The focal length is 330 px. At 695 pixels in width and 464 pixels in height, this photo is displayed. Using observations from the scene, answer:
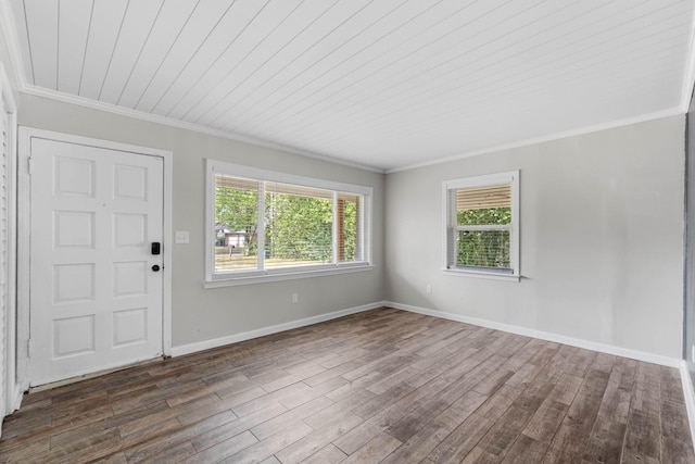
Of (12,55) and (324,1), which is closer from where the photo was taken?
(324,1)

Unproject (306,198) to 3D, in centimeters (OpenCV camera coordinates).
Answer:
(-57, -47, 465)

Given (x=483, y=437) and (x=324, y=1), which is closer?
(x=324, y=1)

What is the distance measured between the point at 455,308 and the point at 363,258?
1.63 meters

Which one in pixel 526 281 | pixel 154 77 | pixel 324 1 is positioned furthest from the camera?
pixel 526 281

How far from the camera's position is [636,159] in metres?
3.33

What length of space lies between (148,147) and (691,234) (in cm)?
473

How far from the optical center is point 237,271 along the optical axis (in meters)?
3.88

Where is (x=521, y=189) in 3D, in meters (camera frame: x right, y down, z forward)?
(2.17, -0.53, 4.12)

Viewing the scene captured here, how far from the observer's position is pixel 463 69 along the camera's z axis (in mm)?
2318

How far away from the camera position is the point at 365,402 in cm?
246

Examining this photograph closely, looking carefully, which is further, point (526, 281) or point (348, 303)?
point (348, 303)

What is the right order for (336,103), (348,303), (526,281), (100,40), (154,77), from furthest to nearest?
(348,303) → (526,281) → (336,103) → (154,77) → (100,40)

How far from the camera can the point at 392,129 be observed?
3629 mm

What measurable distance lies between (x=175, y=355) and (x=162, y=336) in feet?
0.81

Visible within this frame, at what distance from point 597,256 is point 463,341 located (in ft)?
5.59

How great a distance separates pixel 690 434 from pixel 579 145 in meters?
2.78

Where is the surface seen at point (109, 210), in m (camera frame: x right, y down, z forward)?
(-2.16, -0.20, 3.00)

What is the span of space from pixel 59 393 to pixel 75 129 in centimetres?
216

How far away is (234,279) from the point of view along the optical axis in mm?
3795

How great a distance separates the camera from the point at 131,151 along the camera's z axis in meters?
3.12

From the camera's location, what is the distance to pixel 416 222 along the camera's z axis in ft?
17.2

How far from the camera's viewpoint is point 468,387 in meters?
2.72
